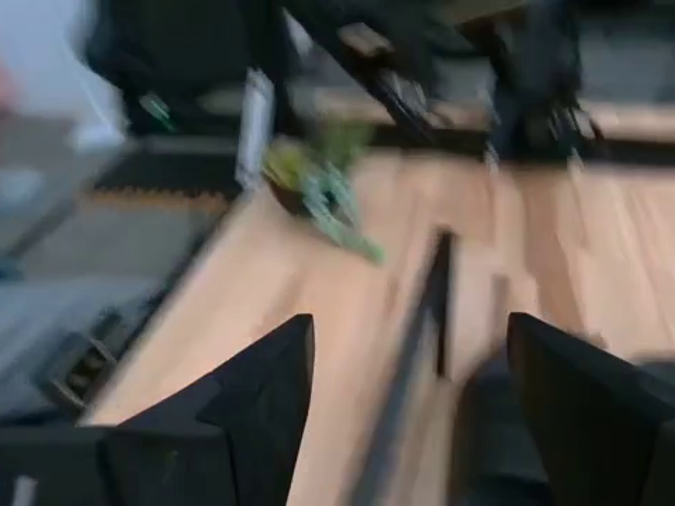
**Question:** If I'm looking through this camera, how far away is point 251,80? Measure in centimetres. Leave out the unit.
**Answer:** 66

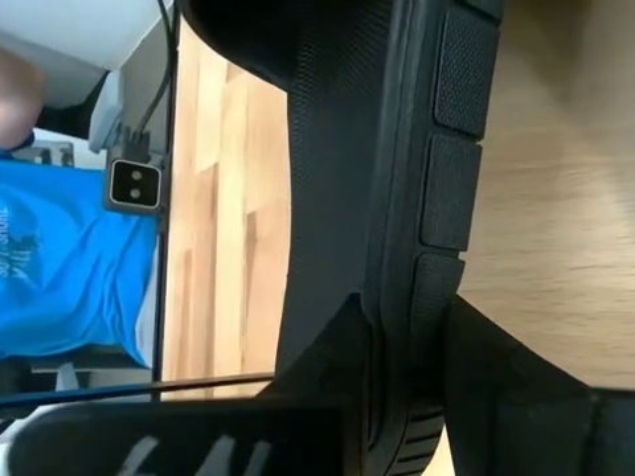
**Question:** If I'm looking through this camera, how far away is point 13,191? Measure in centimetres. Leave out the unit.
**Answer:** 74

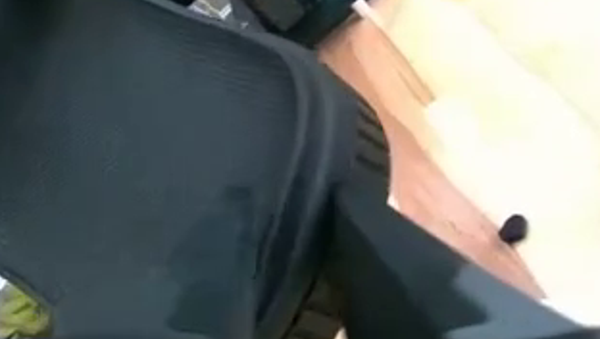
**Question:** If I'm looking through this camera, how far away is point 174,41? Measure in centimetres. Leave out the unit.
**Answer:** 12

